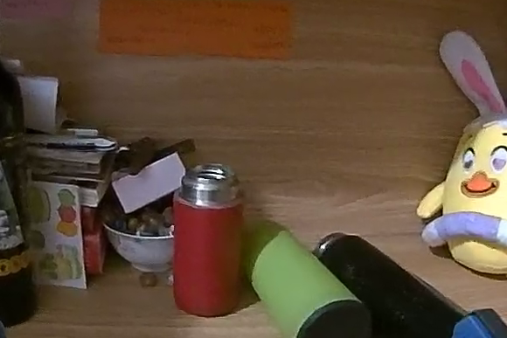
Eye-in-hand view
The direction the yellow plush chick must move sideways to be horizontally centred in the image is left.
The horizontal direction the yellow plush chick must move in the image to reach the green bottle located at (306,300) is left.
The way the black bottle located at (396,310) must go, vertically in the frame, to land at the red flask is up.
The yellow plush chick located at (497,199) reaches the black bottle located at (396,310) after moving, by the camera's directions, 14.7 cm to the left, 7.6 cm down and 11.4 cm back.
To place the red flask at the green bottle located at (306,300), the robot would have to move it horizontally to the right in the image.
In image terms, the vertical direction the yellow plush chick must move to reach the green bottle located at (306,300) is down.
